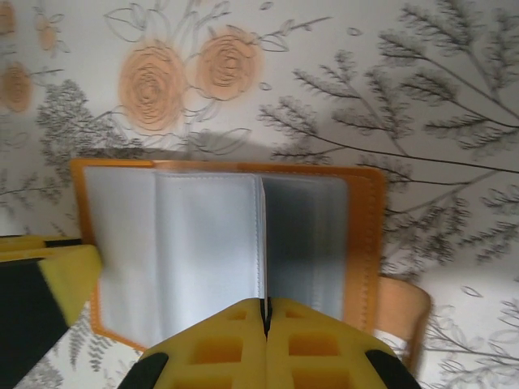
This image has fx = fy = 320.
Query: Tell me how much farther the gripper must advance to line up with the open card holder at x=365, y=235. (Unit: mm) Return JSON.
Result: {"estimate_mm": 31}
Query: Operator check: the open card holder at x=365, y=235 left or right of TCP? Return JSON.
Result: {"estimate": "right"}
